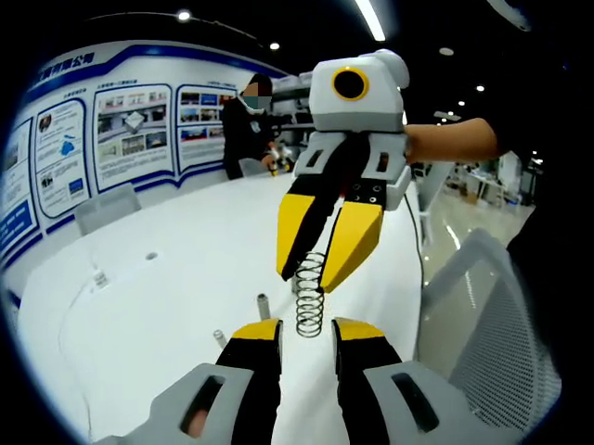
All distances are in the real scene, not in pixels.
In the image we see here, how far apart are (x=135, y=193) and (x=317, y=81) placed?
2223 millimetres

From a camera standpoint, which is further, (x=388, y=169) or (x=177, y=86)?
(x=177, y=86)

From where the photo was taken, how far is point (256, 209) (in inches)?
28.73

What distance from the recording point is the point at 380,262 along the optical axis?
0.414 metres

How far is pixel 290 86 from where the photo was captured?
2136mm

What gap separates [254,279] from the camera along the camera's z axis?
36.4 centimetres

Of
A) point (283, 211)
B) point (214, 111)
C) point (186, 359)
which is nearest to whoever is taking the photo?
point (283, 211)

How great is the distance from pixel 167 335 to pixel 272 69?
3738 mm

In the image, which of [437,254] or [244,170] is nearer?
[244,170]

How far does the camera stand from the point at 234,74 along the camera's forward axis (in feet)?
6.661

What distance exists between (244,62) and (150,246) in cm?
301.8

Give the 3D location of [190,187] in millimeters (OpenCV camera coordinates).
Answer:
(-1366, -484, 2089)

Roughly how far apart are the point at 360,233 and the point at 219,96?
9.181 feet

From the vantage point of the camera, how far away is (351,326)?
0.287ft

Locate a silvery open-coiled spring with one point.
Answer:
(310, 295)

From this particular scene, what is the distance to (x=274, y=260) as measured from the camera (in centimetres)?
42.8

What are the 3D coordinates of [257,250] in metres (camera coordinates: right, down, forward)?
(-0.109, 0.056, 0.462)

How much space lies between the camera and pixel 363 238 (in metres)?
0.089
